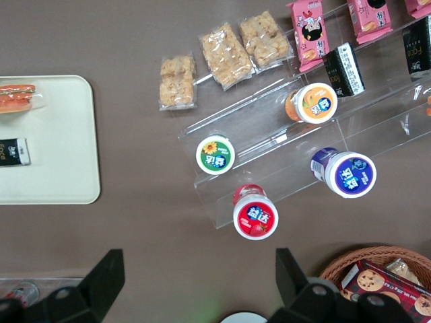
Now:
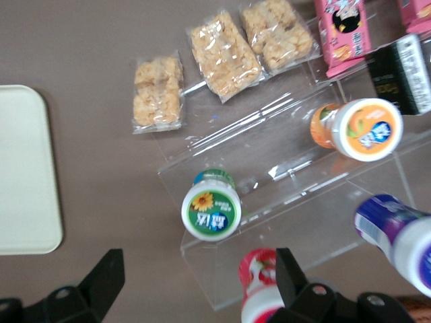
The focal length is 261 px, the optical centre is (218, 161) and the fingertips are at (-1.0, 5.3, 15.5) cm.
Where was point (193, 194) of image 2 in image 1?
[204, 143]
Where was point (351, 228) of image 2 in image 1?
[309, 171]
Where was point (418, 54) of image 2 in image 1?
[351, 56]
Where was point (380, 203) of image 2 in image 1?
[325, 151]
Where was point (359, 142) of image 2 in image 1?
[310, 111]
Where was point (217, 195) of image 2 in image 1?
[219, 143]
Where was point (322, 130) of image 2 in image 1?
[291, 106]
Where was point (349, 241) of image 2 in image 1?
[308, 180]
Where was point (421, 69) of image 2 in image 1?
[353, 66]
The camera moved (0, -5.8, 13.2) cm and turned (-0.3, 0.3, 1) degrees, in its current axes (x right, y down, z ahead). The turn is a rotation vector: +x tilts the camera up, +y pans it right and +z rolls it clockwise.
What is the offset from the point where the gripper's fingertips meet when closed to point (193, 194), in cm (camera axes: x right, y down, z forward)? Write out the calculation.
Match in image 1: (204, 143)
Lens distortion: small
With the camera's turn undone = (204, 143) rotated by (0.3, -0.3, -1) degrees = (202, 142)
Shift in y = 142 − 194 = -52 px
Pixels from centre = 142 − 161 = -19 px
Depth = (focal length × move down − pixels from centre × move ahead) / shift = (261 × (-5.8) − (-19) × 13.2) / (-52) = (-1513.8 − (-250.8)) / (-52) = -1263 / (-52) = 24.3 cm
Right of the camera = (x − centre x) × depth / focal length = (193 − 218) × 24.3 / 261 = -2.3 cm
Down from the camera = (y − centre y) × depth / focal length = (194 − 161) × 24.3 / 261 = 3.1 cm
From the fingertips = (right, down, depth) − fingertips = (-2.3, 3.1, 24.3) − (-1.0, 5.3, 15.5) = (-1.3, -2.2, 8.8) cm
Between the fingers? no
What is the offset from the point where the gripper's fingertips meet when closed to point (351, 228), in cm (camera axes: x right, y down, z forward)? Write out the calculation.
Match in image 1: (309, 171)
Lens distortion: small
With the camera's turn undone = (309, 171) rotated by (0.3, -0.3, -1) degrees = (308, 168)
Shift in y = 168 − 228 = -60 px
Pixels from centre = 168 − 161 = 7 px
Depth = (focal length × move down − pixels from centre × move ahead) / shift = (261 × (-5.8) − 7 × 13.2) / (-60) = (-1513.8 − 92.4) / (-60) = -1606.2 / (-60) = 26.8 cm
Right of the camera ≈ 13.9 cm
Down from the camera ≈ 6.9 cm
From the fingertips = (right, down, depth) − fingertips = (13.9, 6.9, 26.8) − (-1.0, 5.3, 15.5) = (14.9, 1.6, 11.3) cm
Between the fingers? no
